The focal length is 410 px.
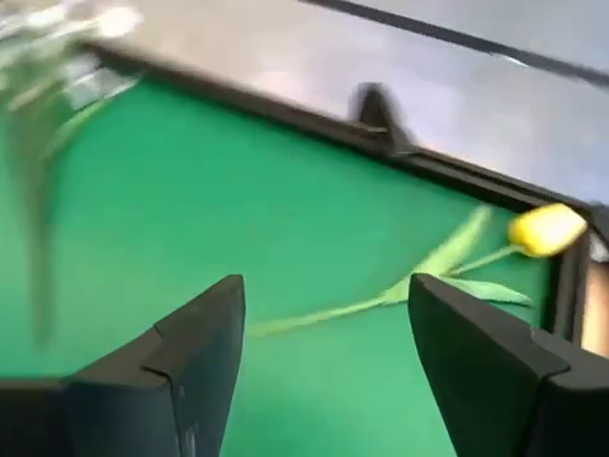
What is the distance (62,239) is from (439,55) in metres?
0.408

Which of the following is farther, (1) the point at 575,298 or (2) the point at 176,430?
(1) the point at 575,298

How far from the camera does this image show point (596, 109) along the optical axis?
0.419 meters

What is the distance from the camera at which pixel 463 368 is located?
8.0 centimetres

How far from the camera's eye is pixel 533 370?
6.2cm

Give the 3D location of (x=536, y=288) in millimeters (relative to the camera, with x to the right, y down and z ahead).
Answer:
(186, 48, 336)

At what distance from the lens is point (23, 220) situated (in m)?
0.333

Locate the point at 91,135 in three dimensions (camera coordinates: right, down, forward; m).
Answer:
(-0.198, -0.087, 0.371)

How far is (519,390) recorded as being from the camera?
65mm

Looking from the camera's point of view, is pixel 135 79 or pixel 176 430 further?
pixel 135 79

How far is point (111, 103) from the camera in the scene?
1.266 feet

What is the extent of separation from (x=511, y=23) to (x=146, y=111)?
411 millimetres

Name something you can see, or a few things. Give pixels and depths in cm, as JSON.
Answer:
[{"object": "yellow tulip", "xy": [547, 229], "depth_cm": 34.0}]

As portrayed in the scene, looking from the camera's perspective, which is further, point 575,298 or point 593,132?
point 593,132

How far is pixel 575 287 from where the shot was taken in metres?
0.329

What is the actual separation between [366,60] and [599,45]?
0.263 metres

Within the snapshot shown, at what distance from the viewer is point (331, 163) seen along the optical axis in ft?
1.219

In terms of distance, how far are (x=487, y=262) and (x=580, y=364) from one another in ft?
0.983
